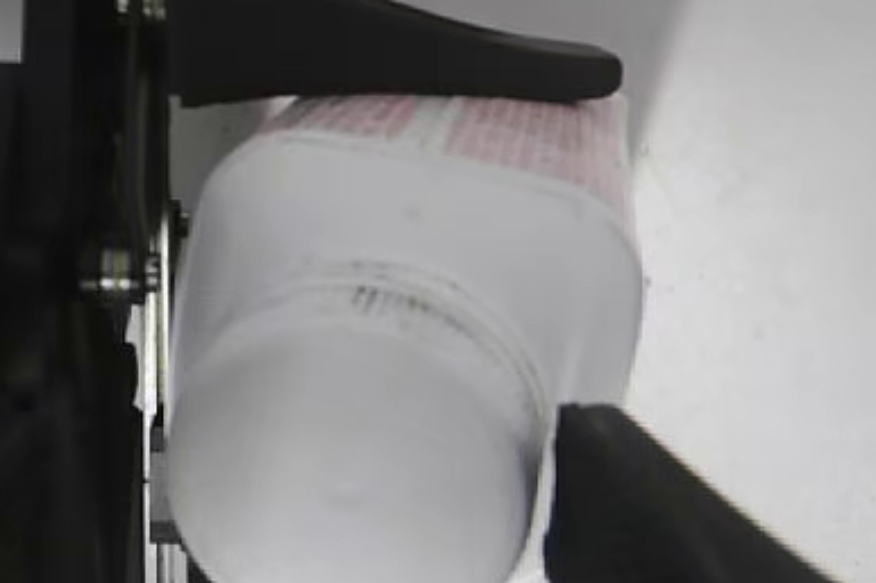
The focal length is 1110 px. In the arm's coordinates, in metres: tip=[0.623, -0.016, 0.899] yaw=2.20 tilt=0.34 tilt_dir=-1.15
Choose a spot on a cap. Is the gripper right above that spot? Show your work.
Cap: pixel (346, 484)
Spot straight below the gripper: (305, 493)
Gap right in the image ≈ 0.006 m
Gap up in the image ≈ 0.005 m
Image right, in the arm's axes = (cos(yaw), sin(yaw)) = (cos(2.20), sin(2.20)) = (-0.589, 0.808)
Image up, in the arm's axes = (-sin(yaw), cos(yaw)) = (-0.808, -0.589)
Move = gap right × image right + gap up × image up = 0.006 × (-0.589, 0.808) + 0.005 × (-0.808, -0.589) = (-0.008, 0.002) m
Target = tip + move = (0.623, -0.016) + (-0.008, 0.002) = (0.615, -0.014) m
Distance to move = √((-0.008)² + 0.002²) = 0.008 m
Lined up (within 0.02 m)? 0.008 < 0.02, so yes
